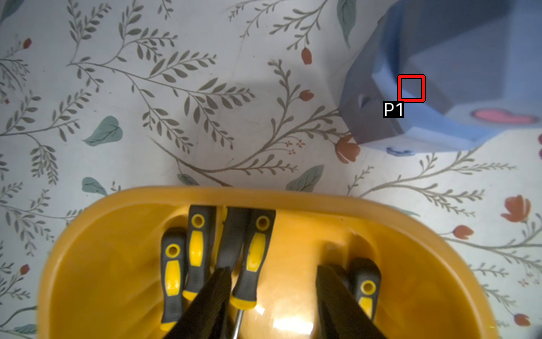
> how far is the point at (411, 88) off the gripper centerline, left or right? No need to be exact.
Right by 46 mm.
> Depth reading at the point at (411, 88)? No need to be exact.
Roughly 62 mm.
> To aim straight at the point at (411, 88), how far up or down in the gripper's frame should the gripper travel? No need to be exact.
Up by 82 mm.
